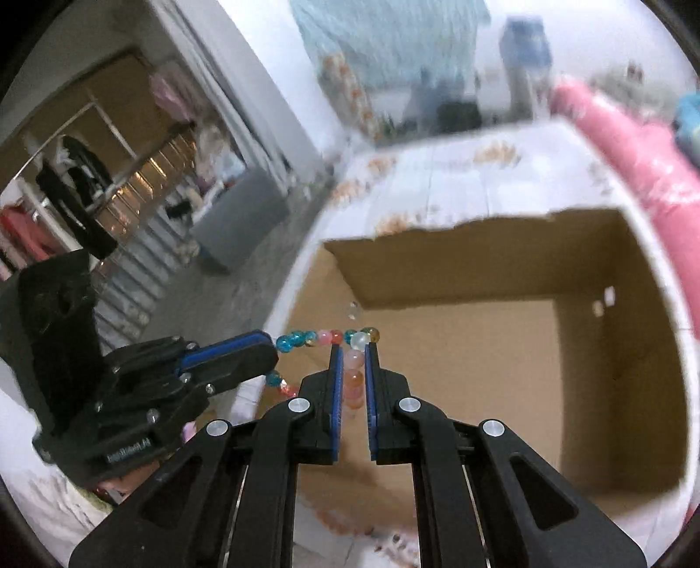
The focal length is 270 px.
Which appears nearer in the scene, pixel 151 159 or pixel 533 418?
pixel 533 418

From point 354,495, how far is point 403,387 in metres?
0.145

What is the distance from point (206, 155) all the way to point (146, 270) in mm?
1230

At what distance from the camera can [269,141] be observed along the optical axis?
1518 mm

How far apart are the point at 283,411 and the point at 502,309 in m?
0.194

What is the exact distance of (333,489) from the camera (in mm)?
165

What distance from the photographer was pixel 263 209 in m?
1.520

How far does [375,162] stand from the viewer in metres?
0.491

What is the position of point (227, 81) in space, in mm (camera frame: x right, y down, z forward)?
(-811, -1273, 1139)

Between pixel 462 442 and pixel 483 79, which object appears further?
pixel 483 79

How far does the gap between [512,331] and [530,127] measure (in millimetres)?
427

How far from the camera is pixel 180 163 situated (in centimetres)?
174.6

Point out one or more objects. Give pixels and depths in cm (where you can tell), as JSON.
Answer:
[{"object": "clothes rack", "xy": [71, 183]}, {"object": "cardboard box", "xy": [481, 244], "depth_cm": 18.5}]

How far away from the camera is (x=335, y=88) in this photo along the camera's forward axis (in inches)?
62.53

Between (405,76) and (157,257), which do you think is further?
(157,257)

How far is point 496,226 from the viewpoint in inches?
6.70

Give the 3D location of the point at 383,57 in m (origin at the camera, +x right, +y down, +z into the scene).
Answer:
(0.167, -1.563, 1.327)

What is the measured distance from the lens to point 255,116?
136.5 cm
